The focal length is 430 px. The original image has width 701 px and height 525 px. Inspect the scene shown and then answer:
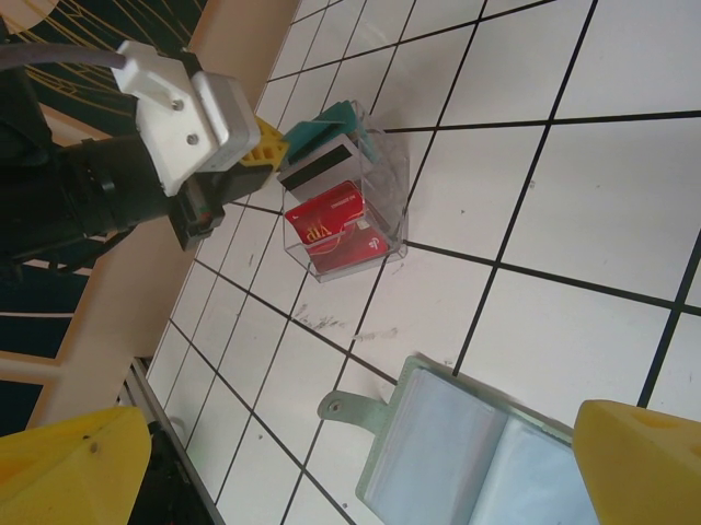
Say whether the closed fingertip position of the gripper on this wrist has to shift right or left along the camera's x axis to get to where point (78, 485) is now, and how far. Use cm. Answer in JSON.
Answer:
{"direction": "left", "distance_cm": 4.7}

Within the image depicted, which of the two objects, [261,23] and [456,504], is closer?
[456,504]

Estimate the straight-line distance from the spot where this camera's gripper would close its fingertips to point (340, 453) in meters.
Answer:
0.25

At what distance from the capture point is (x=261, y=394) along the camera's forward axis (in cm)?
42.3

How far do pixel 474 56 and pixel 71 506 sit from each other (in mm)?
381

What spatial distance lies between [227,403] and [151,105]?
33.2 centimetres

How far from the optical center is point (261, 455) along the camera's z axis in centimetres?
39.3

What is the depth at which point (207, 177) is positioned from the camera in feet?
0.90

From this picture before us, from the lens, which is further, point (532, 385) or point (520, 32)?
point (520, 32)

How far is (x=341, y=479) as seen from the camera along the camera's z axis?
1.035 feet

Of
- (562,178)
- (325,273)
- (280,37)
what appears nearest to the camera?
(562,178)

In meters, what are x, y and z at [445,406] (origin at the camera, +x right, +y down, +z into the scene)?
(0.057, 0.084, 0.259)

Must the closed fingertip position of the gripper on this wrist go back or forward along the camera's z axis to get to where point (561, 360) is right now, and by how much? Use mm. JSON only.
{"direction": "forward", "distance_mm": 136}

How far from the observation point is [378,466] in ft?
0.94

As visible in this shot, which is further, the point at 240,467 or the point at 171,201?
the point at 240,467

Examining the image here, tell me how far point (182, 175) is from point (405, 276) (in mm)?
174

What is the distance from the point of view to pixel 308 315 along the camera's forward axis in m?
0.41

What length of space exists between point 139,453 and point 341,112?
0.31 meters

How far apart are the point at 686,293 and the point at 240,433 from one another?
0.38m

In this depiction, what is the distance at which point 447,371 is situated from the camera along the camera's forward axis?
0.914ft

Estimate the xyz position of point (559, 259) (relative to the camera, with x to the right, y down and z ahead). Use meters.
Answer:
(0.120, -0.004, 0.247)

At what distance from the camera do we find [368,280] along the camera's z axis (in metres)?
0.36

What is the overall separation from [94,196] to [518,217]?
0.859ft

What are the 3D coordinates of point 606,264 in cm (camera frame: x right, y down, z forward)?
(13.6, -0.2, 22.8)

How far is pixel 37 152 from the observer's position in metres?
0.24

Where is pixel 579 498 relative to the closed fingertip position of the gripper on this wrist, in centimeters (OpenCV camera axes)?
(10.3, 7.2, 10.3)

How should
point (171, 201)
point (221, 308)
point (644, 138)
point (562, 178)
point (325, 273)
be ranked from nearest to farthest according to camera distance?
point (644, 138) < point (562, 178) < point (171, 201) < point (325, 273) < point (221, 308)
